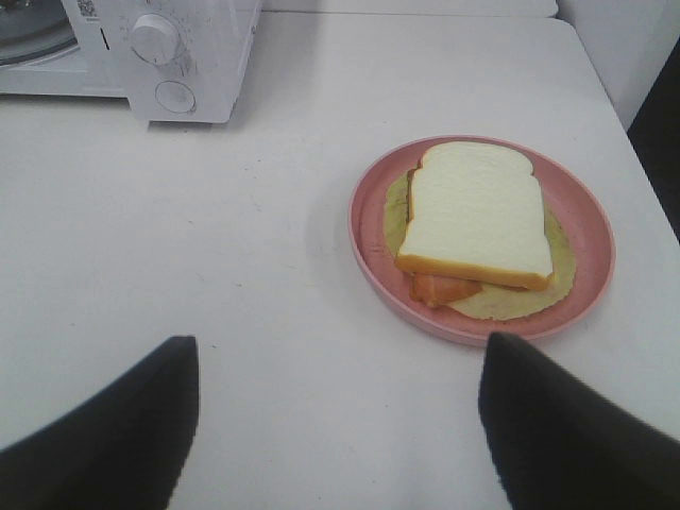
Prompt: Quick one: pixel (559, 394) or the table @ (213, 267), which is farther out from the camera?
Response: The table @ (213, 267)

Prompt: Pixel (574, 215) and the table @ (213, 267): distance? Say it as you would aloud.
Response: Thirty centimetres

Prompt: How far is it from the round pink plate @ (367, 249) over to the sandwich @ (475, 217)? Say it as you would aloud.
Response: Nine centimetres

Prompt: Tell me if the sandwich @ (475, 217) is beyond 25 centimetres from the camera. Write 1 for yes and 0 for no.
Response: 1

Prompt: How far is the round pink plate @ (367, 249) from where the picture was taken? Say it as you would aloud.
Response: Forty-four centimetres

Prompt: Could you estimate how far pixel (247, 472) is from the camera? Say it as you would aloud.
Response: Thirty-four centimetres

